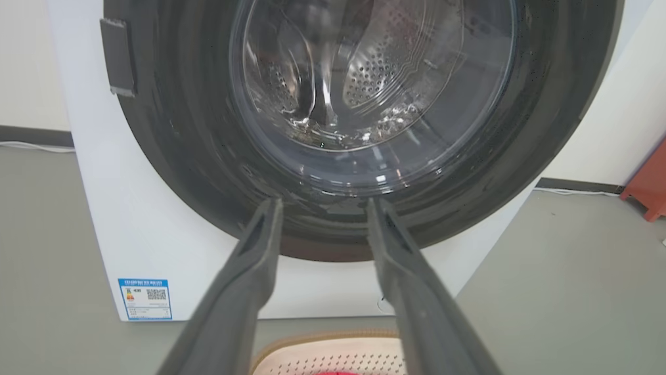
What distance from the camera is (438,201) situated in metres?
0.400

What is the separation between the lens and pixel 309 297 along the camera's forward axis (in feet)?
1.787

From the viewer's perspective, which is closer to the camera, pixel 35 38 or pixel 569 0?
pixel 569 0

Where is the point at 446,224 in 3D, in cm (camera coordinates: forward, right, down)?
(42.2, 14.9, 4.8)

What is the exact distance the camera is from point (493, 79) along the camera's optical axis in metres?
0.351

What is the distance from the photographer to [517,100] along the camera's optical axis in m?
0.345

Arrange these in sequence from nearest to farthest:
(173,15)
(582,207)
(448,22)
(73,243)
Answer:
(173,15), (448,22), (73,243), (582,207)

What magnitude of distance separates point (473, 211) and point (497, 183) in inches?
1.87

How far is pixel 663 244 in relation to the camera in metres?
0.986

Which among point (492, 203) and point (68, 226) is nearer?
point (492, 203)

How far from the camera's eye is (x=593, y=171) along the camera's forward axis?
1.101 metres

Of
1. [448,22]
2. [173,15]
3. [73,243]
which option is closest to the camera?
[173,15]

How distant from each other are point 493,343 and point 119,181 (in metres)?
0.687

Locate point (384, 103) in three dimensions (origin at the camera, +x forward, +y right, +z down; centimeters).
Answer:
(38.3, 6.3, -10.3)

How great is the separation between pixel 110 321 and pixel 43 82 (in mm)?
633

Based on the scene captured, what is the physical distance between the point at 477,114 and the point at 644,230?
1108mm

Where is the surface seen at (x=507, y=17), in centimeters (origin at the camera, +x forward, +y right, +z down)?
(30.3, 17.6, -17.1)

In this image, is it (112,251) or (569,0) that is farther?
(112,251)

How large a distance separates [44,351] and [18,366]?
3.6cm

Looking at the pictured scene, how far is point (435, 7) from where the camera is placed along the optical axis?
0.313 metres

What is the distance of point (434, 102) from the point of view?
392mm

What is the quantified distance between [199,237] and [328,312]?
0.919ft

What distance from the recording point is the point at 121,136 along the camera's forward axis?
1.034 feet
